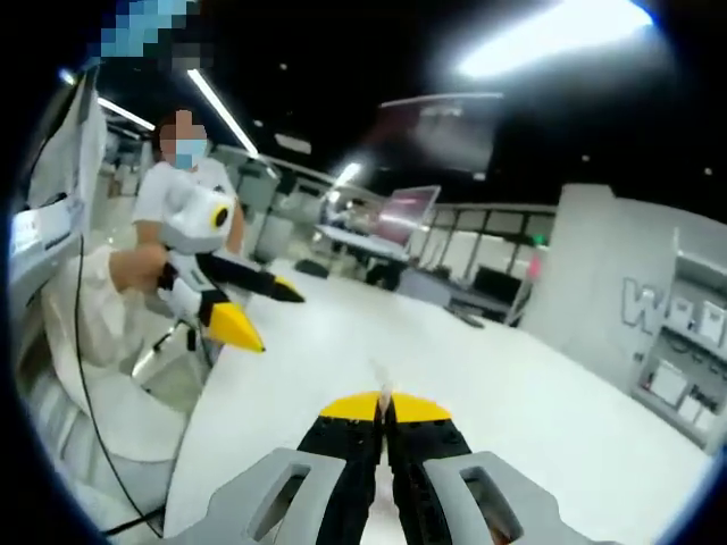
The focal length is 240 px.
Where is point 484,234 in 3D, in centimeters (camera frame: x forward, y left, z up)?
(423.8, -200.2, 93.8)

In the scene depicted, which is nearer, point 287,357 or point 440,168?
point 287,357

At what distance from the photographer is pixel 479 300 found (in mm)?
2440

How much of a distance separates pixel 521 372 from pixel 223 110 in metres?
4.936

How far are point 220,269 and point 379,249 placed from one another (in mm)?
513

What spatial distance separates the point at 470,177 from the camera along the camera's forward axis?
62.0cm

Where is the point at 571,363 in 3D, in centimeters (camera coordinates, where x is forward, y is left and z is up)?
(73.3, -81.3, -34.1)

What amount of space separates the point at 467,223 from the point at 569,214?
8.309 ft

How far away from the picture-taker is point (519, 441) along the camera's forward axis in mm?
201

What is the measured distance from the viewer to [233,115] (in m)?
3.020

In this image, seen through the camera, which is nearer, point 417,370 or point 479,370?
point 417,370

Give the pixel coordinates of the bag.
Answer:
(385, 401)

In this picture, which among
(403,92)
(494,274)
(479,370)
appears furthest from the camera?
(494,274)

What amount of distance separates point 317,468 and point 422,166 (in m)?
0.830

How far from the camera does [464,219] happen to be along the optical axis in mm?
4719

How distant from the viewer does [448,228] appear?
16.599 feet

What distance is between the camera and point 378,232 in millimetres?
955

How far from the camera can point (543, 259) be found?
2.438m
